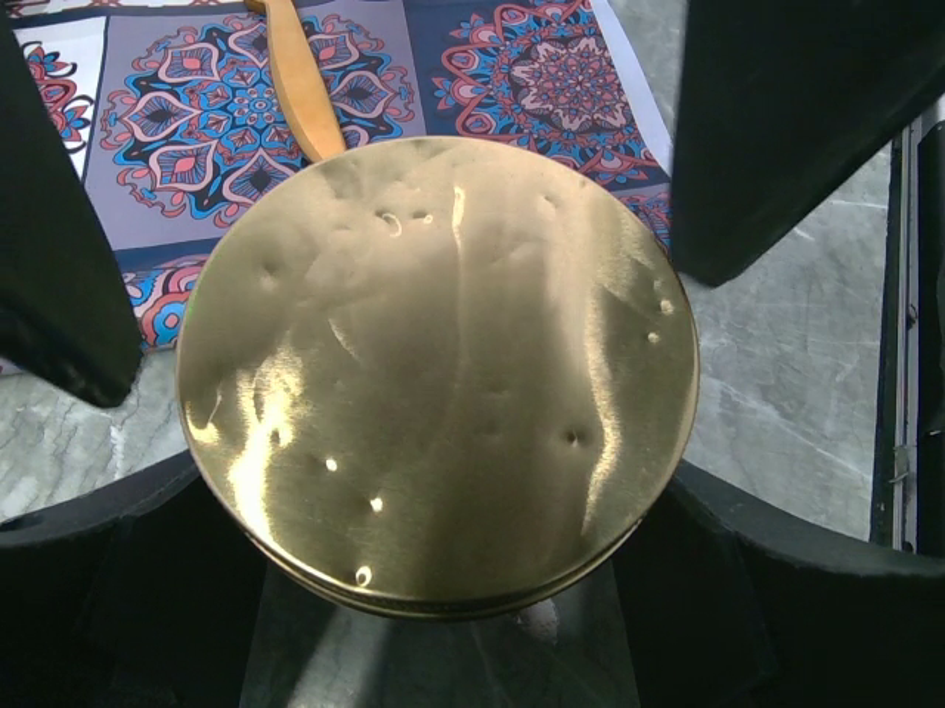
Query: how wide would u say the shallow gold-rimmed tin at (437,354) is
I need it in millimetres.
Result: 80 mm.
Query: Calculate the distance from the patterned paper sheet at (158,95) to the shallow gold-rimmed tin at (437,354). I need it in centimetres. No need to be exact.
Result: 19 cm.
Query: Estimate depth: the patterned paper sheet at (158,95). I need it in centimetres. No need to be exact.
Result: 21 cm.
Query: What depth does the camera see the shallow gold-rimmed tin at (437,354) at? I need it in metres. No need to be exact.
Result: 0.09 m.
